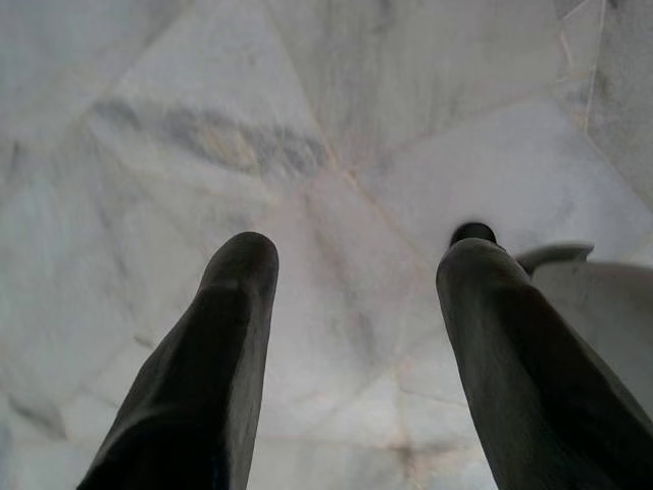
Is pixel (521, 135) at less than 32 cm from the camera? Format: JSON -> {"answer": false}
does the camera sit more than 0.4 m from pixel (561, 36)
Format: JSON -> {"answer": true}
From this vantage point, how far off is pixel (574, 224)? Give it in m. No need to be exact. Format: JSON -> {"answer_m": 0.61}
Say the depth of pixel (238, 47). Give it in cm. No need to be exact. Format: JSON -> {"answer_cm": 64}
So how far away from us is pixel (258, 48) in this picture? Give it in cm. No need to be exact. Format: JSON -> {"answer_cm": 64}
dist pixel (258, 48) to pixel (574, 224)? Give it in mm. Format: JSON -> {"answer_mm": 546}
